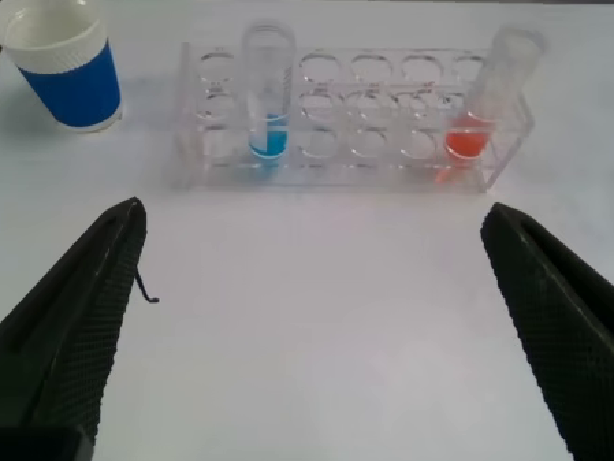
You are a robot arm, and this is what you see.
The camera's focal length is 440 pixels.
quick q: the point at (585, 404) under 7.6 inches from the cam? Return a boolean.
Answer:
True
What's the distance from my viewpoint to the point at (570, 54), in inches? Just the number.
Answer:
17.7
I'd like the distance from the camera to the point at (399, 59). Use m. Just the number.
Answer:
0.332
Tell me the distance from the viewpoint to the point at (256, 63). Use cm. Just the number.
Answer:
26.7
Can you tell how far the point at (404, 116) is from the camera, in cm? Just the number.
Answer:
31.0
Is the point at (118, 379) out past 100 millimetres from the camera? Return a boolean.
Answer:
True
